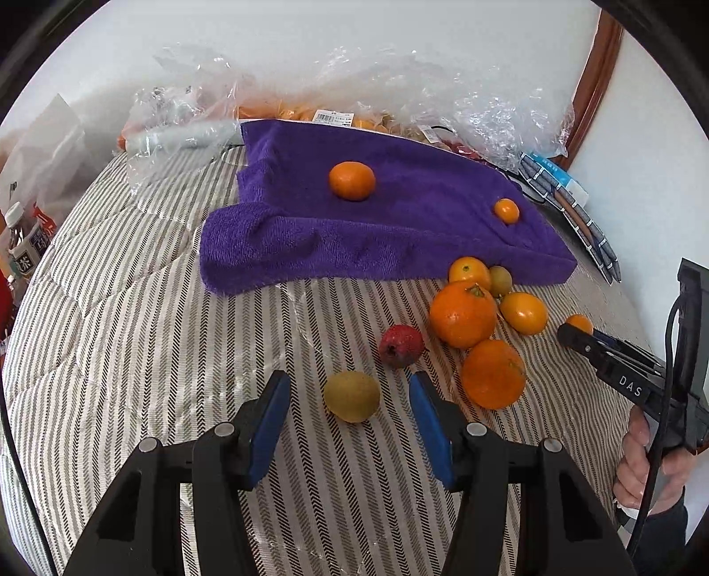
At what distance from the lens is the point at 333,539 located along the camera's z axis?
86mm

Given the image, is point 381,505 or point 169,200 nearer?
point 381,505

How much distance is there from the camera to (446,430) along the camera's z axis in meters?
0.076

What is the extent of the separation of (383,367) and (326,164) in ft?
0.712

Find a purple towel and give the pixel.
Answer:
(399, 221)

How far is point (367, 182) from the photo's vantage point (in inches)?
8.39

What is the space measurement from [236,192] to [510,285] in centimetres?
24.6

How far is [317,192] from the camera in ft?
0.722

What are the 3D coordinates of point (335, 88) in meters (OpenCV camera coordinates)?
(-0.024, -0.344, 0.327)

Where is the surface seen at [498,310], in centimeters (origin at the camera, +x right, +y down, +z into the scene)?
(11.8, 0.3, 19.4)

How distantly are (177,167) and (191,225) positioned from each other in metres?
0.118

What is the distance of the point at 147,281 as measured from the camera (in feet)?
0.461

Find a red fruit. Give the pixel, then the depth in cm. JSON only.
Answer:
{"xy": [401, 345], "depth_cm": 13.4}

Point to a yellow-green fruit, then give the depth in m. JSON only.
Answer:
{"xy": [351, 395], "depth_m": 0.114}

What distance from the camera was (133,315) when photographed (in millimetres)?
125

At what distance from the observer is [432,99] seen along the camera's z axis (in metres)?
0.345

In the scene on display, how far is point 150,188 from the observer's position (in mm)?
195

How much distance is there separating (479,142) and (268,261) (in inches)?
15.89

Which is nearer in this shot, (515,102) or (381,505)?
(381,505)

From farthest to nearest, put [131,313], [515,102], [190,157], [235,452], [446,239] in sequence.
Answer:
[515,102] > [190,157] > [446,239] > [131,313] > [235,452]
